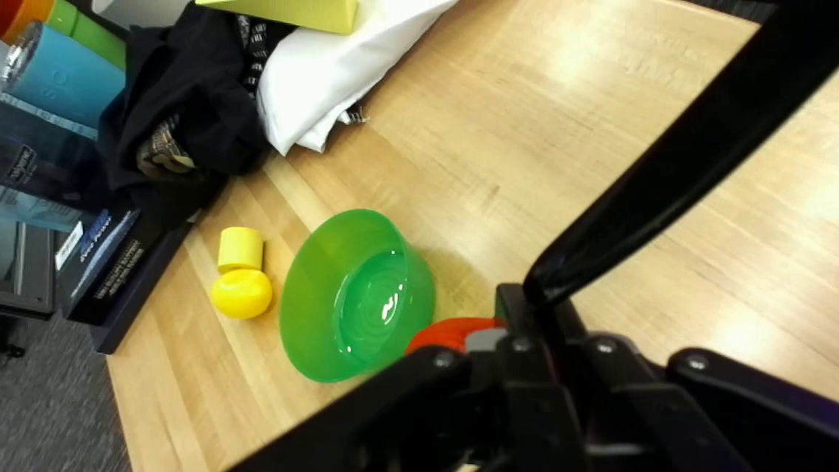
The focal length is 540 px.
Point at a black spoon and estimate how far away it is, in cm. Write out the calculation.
Location: (693, 147)
Edge pixels: (677, 117), (732, 170)
Span in pixels = √((732 − 677)² + (170 − 117)²) = 76 px
Actual span ≈ 1.4 cm
Distance from the camera = focal length × actual span ÷ span in pixels = 540 × 1.4 ÷ 76 = 9.9 cm
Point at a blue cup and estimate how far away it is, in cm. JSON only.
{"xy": [73, 77], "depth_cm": 57.6}
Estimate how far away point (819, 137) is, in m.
0.27
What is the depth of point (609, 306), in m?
0.30
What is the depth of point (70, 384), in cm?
293.7
